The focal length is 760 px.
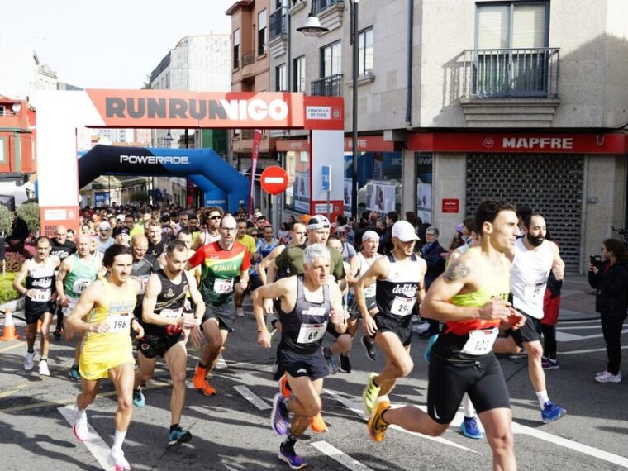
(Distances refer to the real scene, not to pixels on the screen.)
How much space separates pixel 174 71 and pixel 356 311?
6445cm

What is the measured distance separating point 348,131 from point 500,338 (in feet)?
50.2

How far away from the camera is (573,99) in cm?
1688

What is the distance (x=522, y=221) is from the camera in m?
7.64

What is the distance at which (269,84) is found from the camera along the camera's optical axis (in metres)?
32.2

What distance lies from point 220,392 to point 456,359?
12.0 feet

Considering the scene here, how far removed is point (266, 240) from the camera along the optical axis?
13.4 m

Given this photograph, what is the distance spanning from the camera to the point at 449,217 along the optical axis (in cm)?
1821

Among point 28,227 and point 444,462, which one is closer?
point 444,462

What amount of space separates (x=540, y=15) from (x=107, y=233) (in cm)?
1098

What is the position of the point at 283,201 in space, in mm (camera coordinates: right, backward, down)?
(-1190, -30012, -1353)

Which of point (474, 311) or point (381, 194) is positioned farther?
point (381, 194)

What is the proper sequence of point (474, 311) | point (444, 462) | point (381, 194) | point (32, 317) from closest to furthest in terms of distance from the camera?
point (474, 311)
point (444, 462)
point (32, 317)
point (381, 194)

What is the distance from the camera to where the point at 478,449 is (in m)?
6.27

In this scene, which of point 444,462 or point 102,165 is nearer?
point 444,462

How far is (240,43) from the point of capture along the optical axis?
1493 inches

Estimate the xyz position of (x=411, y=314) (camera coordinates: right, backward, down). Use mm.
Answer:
(947, -7417, 769)

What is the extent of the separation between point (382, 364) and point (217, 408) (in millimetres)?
2464

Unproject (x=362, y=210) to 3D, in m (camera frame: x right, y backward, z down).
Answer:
(1.44, -22.72, -0.75)

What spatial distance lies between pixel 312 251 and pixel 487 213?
1.37 m

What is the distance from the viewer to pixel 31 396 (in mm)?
8092

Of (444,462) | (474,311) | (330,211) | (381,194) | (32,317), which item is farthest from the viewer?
(381,194)

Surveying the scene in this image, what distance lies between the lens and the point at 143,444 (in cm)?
652
